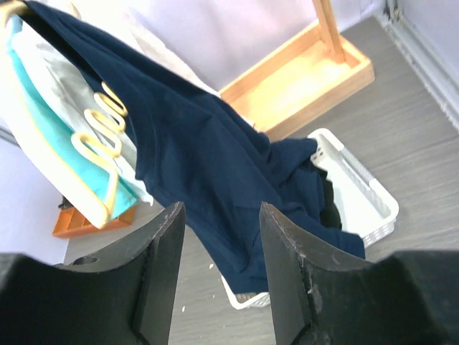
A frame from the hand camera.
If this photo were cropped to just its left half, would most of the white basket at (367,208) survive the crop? No
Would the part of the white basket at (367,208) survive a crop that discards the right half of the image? No
